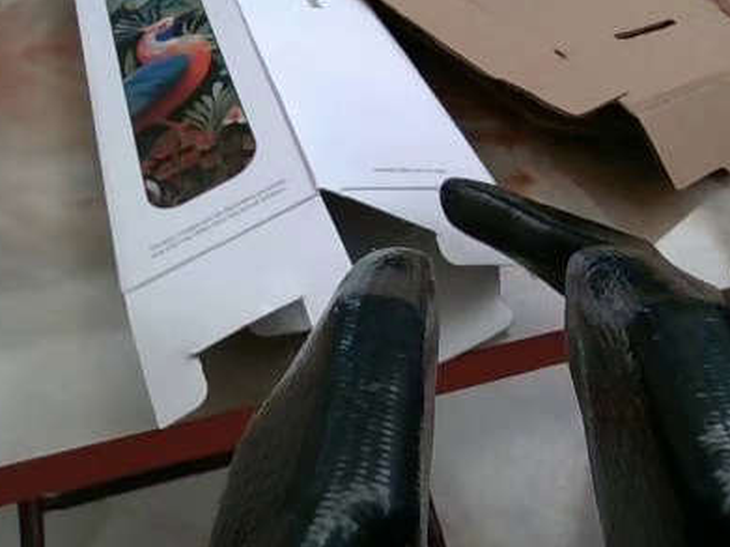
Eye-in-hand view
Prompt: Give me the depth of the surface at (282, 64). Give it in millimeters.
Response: Somewhere near 246 mm.

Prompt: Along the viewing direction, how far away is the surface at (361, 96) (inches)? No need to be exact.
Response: Roughly 9 in from the viewpoint.

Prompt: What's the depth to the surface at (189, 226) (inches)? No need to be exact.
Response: I'd estimate 8 in.

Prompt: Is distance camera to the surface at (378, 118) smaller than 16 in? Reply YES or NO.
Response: YES

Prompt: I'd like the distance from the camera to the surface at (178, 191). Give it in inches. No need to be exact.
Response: It's about 9 in away.

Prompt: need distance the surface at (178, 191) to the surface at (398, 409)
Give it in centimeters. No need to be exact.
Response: They're about 16 cm apart.

